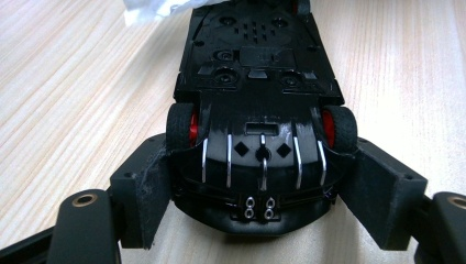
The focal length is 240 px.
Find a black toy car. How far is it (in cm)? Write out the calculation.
Pixel: (263, 131)
Opposite edges: (168, 117), (353, 117)
Span in pixels = 353 − 168 = 185 px
Physical span ≈ 5.8 cm
Distance from the camera = focal length × physical span ÷ span in pixels = 240 × 5.8 ÷ 185 = 7.5 cm
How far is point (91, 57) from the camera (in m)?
0.183
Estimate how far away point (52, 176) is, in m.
0.131
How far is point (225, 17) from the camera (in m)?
0.115
